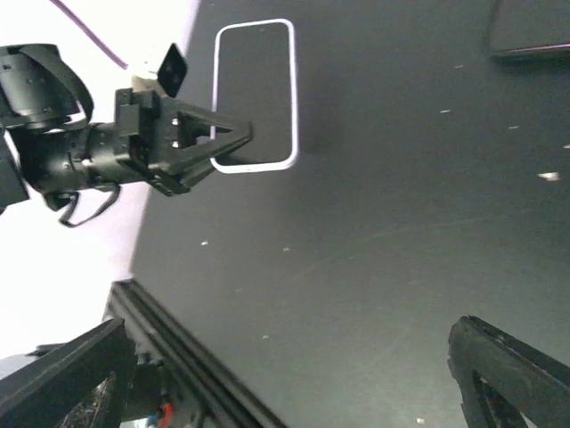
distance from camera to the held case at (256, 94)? Looks like 30.7 centimetres.
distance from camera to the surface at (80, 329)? Looks like 67.5 centimetres.
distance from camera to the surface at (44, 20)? Looks like 55.9 centimetres.
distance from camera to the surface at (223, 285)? Looks like 40.0 centimetres.
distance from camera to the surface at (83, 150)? Looks like 28.7 centimetres.
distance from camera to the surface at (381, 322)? Looks like 24.5 centimetres.
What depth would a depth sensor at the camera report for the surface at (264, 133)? Maybe 29.7 centimetres.
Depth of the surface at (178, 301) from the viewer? Roughly 47.6 centimetres.
